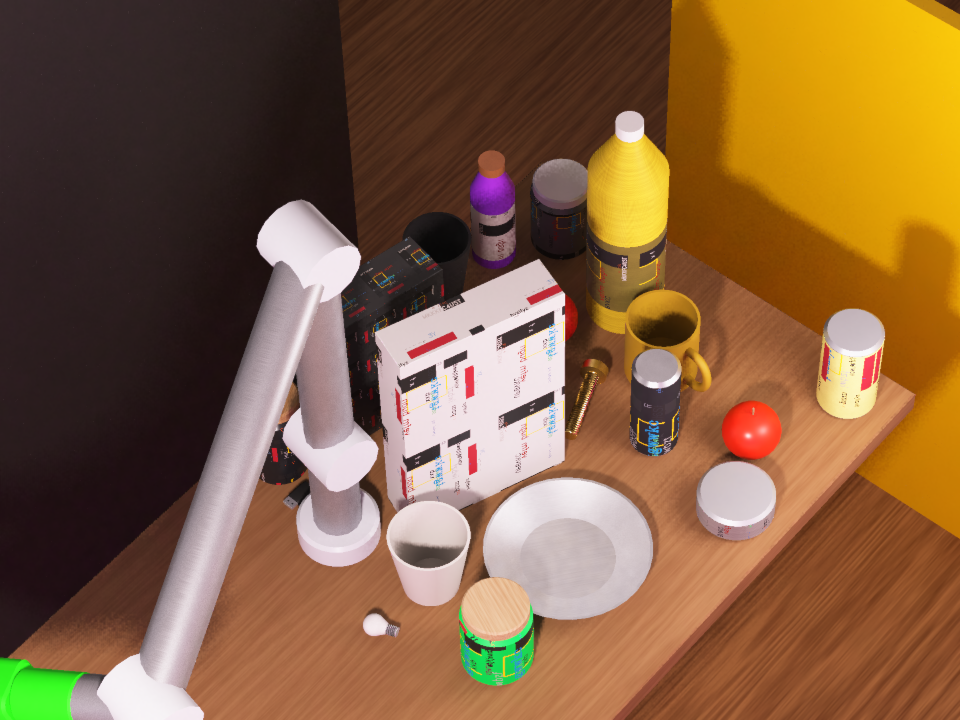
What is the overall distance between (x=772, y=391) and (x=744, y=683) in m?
0.632

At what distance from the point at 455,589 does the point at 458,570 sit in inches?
1.76

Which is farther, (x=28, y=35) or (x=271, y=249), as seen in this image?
(x=28, y=35)

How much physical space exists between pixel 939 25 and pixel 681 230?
0.699m

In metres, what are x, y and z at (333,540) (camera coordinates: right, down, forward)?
(-0.155, 0.191, 3.238)

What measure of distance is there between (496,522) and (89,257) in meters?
0.627

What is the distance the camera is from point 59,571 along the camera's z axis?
3.890 m

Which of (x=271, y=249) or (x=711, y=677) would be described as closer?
(x=271, y=249)

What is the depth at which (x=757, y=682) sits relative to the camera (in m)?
3.894

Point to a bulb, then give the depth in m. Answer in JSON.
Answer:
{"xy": [379, 626], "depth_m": 3.190}

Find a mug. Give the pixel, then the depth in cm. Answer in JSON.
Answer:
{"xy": [668, 332], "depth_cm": 342.1}

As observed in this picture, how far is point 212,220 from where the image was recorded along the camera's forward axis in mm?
3732

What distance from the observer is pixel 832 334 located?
10.762 feet

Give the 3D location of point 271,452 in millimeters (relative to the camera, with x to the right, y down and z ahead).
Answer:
(-223, 99, 3269)

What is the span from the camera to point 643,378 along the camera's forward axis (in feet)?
10.614

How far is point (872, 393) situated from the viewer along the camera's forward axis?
333.9 centimetres

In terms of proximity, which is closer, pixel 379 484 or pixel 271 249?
pixel 271 249

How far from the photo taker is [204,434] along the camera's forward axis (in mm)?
4005

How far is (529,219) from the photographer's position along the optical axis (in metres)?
3.543
